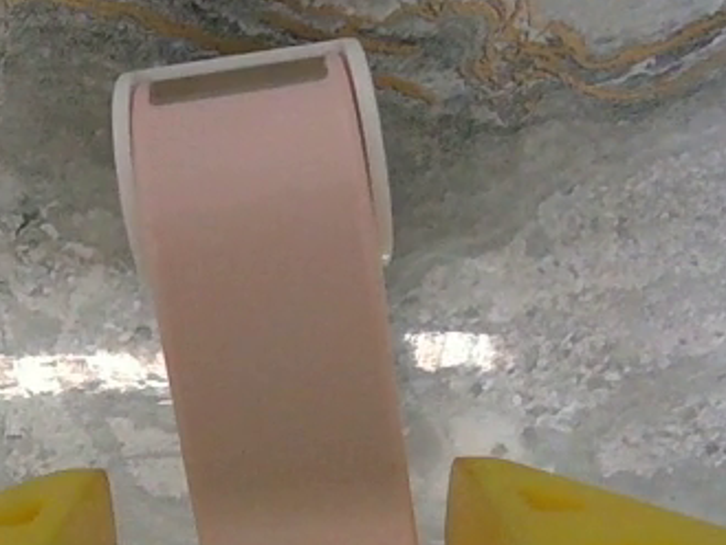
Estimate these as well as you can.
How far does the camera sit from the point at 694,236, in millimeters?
Relative to the camera, the point at 694,236 sits at a depth of 124 mm.
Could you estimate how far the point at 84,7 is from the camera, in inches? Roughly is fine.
Measured from the camera, the point at 84,7 is 4 in away.
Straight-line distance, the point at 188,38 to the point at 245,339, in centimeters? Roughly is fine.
The distance of the point at 188,38 from the point at 245,339 is about 4 cm.
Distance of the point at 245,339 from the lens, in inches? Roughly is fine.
The depth of the point at 245,339 is 3 in.
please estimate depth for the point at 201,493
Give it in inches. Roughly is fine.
Relative to the camera, the point at 201,493 sits at a depth of 3 in.
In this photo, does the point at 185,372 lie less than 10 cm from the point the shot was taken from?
yes
